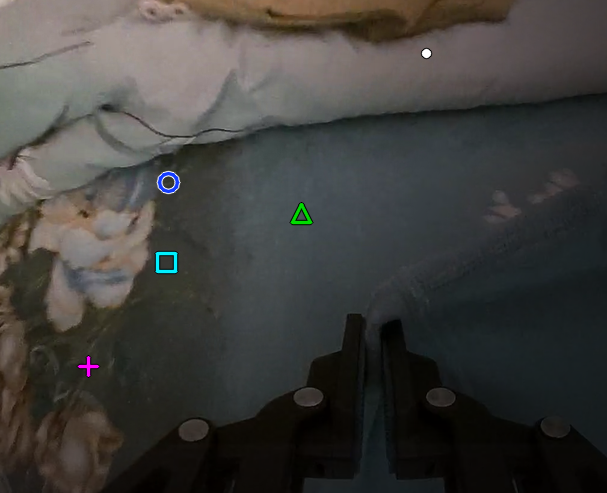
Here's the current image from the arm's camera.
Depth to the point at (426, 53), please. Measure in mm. Around 222 mm
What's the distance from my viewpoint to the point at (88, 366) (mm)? Around 262 mm
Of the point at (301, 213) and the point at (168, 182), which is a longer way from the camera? The point at (168, 182)
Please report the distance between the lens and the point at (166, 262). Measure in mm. Around 275 mm
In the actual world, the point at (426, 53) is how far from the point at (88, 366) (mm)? Around 360 mm
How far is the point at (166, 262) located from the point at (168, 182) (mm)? Around 73 mm
